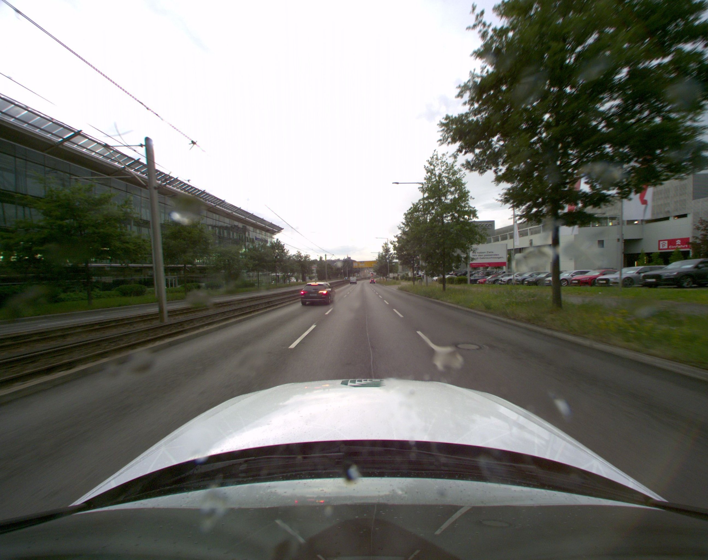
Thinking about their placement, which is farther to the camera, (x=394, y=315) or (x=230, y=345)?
(x=394, y=315)

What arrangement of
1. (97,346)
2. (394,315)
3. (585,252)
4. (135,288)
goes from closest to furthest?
(97,346)
(394,315)
(135,288)
(585,252)

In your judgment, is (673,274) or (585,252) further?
(585,252)

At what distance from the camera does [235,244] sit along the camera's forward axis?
1834 inches

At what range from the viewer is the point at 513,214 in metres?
9.41

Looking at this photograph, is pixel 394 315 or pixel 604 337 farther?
pixel 394 315

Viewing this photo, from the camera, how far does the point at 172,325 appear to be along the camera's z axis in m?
10.1

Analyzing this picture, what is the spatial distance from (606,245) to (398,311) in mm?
66851

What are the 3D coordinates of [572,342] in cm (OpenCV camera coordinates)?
(492, 146, 610)

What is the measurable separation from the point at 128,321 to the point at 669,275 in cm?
2883

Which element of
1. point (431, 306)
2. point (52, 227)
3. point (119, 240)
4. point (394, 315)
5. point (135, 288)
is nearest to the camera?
point (394, 315)

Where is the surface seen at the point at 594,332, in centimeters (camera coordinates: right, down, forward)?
(542, 123, 610)

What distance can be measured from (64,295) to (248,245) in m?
32.5

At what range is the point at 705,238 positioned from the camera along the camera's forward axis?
109ft

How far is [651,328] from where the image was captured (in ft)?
17.9

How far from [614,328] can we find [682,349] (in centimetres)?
174

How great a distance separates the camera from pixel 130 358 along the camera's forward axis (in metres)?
5.28

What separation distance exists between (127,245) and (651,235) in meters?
85.8

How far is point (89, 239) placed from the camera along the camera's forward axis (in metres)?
20.3

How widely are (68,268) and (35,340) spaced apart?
18.4 metres

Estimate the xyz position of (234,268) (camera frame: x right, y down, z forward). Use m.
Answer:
(-20.07, -1.56, 42.61)

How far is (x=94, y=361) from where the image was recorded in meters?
5.62

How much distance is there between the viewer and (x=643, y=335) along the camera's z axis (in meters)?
5.37
